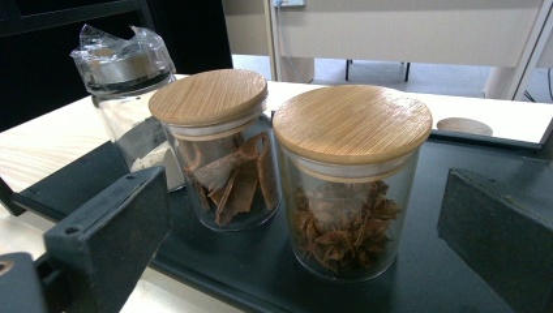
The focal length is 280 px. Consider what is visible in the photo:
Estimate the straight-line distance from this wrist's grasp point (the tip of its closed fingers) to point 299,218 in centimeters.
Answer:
4.0

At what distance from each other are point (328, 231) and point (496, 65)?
154.3cm

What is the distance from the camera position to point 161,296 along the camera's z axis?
16.5cm

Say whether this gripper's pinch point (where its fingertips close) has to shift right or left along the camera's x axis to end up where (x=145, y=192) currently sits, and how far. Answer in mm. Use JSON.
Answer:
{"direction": "left", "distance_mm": 40}

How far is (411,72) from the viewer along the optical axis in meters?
2.156

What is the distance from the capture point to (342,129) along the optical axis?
115mm

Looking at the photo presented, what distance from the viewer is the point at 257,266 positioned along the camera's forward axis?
0.165 meters

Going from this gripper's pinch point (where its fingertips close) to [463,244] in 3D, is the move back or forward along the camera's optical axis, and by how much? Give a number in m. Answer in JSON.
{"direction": "back", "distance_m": 0.027}

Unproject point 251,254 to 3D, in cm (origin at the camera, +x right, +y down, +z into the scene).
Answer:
(-1.5, 6.0, 17.3)

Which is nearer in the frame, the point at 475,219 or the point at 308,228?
the point at 475,219

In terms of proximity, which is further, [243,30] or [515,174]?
[243,30]

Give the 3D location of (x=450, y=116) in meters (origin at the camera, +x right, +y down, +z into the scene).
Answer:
(0.193, -0.044, 0.312)

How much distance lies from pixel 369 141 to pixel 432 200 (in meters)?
0.119

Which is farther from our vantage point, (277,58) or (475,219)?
(277,58)

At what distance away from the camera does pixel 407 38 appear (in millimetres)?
1354

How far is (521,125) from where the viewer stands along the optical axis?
283 millimetres

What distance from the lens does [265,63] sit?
246.6 centimetres

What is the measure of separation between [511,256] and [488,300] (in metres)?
0.093

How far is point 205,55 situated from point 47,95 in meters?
0.733

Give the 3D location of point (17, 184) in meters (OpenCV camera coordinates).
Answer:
(-0.255, 0.028, 0.278)

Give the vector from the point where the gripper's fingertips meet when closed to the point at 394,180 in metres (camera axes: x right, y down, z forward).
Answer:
(0.039, 0.003, 0.003)

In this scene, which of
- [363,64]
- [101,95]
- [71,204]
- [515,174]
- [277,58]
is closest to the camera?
[101,95]

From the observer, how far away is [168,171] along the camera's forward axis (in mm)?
216

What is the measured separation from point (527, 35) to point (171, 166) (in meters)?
1.535

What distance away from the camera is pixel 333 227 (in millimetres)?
132

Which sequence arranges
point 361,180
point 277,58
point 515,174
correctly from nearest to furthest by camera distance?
point 361,180 < point 515,174 < point 277,58

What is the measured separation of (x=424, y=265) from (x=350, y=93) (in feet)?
0.337
